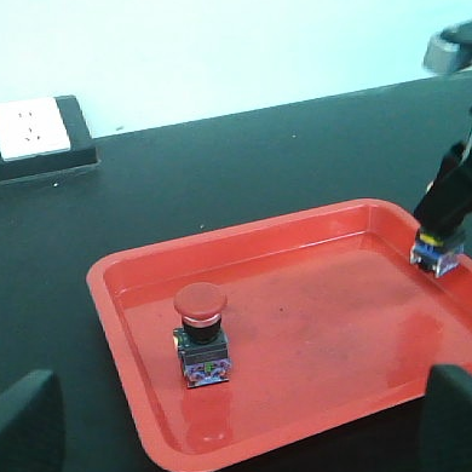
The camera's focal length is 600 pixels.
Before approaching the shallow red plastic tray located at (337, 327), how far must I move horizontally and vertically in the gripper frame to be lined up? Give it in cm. right: 8.1; down: 17.4
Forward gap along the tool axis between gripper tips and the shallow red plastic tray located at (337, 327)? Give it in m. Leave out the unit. 0.356
